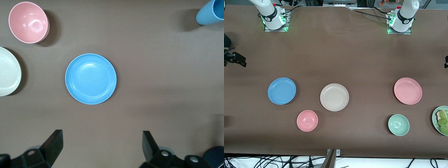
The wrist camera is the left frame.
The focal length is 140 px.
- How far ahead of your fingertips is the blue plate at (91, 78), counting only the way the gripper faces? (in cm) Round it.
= 38
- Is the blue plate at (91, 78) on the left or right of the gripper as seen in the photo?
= left
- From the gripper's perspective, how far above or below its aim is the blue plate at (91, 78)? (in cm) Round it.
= up by 4
